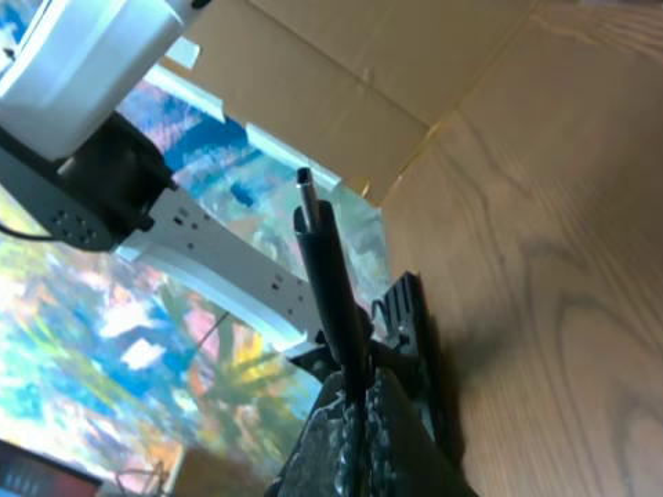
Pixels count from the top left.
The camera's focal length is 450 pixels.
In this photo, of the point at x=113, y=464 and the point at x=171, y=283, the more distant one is the point at x=113, y=464.
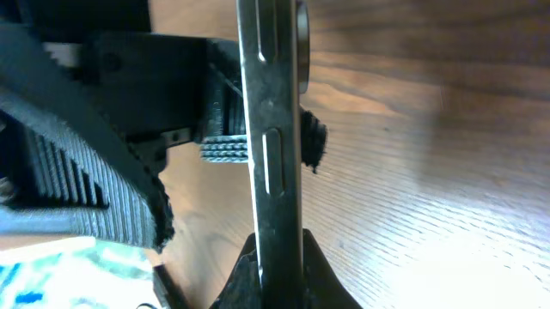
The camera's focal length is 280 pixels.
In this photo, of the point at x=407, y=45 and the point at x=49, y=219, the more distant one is the point at x=407, y=45.
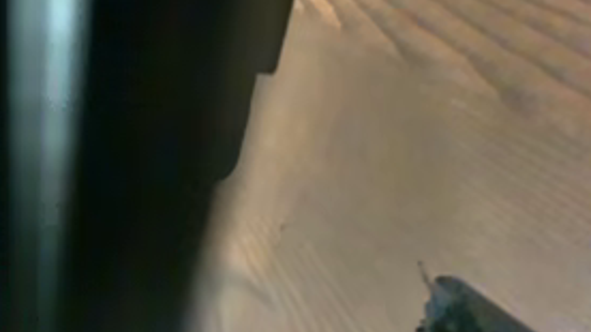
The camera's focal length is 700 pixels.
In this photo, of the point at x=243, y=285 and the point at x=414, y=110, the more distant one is the point at x=243, y=285.
